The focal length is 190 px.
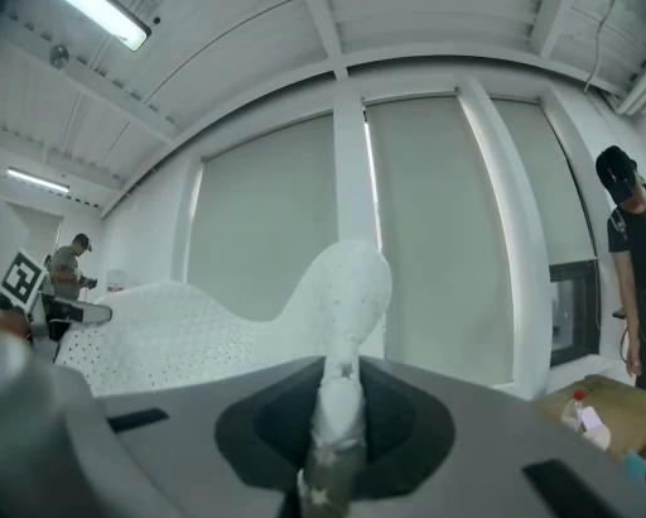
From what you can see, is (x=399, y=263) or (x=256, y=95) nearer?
(x=399, y=263)

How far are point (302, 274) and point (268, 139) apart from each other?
1300mm

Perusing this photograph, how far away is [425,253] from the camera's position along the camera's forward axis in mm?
1021

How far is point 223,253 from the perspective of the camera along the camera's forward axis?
152.1 cm

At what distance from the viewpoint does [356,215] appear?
105.6 centimetres

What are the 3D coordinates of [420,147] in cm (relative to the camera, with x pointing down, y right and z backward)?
(-77.9, 66.3, -110.7)

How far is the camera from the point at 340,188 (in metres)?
1.123

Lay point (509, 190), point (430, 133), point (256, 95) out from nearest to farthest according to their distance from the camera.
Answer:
1. point (509, 190)
2. point (430, 133)
3. point (256, 95)

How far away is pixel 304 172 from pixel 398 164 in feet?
2.212

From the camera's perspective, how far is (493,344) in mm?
799

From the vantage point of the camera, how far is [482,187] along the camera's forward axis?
935 mm

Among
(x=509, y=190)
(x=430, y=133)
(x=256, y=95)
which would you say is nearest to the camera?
(x=509, y=190)

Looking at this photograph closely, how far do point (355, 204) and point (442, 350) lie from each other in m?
0.994

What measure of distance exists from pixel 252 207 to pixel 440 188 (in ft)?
4.532

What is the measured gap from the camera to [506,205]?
0.812 metres

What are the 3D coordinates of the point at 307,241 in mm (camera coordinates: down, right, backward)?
(-113, -105, -1261)

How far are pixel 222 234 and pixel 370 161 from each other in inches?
51.75

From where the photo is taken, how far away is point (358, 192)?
1074mm

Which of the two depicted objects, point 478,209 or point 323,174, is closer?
point 478,209

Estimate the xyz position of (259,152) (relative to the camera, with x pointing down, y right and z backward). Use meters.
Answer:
(-0.968, -0.590, -1.577)

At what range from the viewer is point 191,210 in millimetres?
1760

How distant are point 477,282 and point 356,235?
2.496 feet
